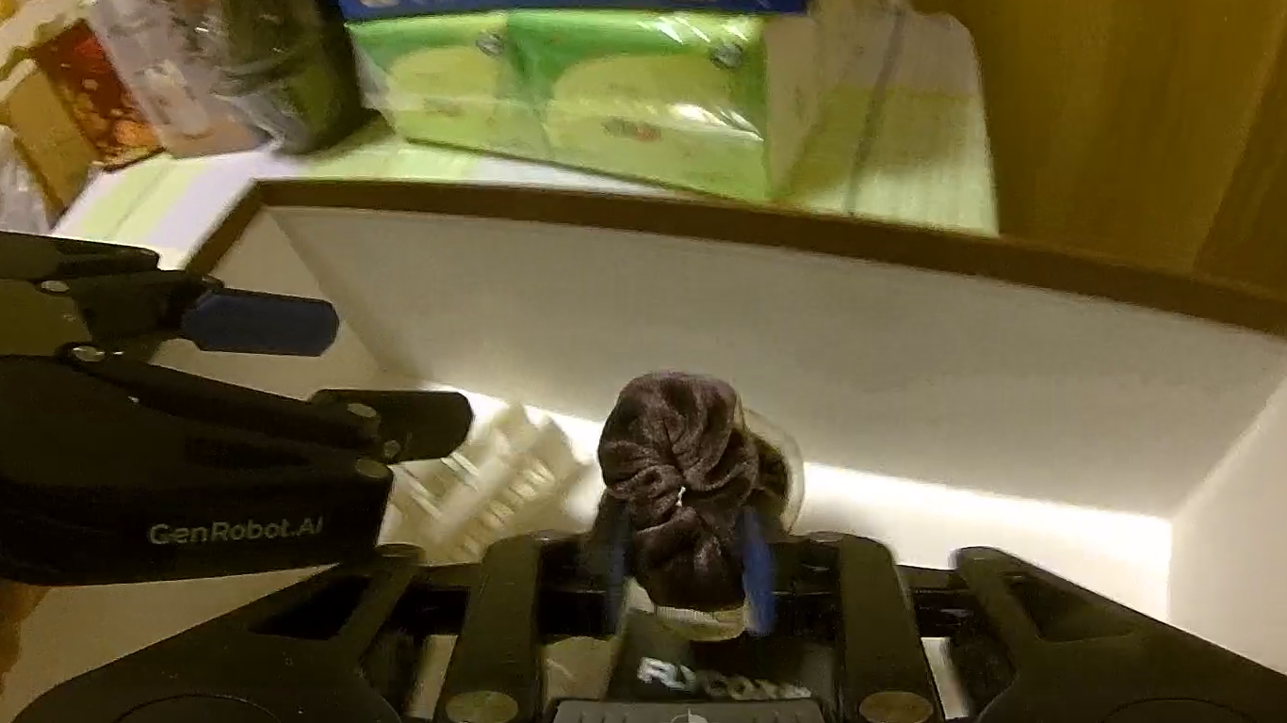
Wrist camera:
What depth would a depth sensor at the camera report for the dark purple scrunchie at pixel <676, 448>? 4.9in.
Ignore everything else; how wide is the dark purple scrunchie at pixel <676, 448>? 1.0in.
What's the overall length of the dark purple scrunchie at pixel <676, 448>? 1.7in.
